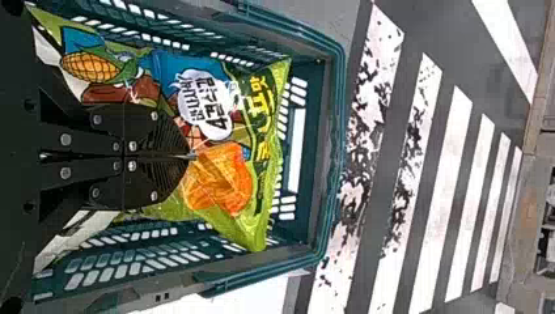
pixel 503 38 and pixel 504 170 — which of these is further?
pixel 504 170

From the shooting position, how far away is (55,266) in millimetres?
197

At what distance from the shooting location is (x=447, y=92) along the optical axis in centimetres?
258.0

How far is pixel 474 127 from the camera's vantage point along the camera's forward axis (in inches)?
124.32

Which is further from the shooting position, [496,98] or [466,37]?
[496,98]

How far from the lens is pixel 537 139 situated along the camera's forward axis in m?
4.78

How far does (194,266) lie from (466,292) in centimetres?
464.3

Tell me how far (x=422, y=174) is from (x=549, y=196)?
636.6cm

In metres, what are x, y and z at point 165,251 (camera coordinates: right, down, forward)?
(-0.095, 0.082, 0.239)

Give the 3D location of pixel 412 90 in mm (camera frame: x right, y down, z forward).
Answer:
(1042, -500, 2177)

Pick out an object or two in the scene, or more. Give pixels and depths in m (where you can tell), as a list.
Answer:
- crate (331,144): 0.256 m
- green snack bag (258,131)

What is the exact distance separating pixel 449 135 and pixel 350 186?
156.4 centimetres

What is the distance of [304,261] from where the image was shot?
0.26 m

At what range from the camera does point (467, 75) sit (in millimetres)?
2847

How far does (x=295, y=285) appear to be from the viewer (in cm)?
159.1

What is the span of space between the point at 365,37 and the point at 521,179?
5.12 m

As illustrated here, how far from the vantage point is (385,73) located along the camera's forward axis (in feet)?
6.26

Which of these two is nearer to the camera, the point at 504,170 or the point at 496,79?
the point at 496,79
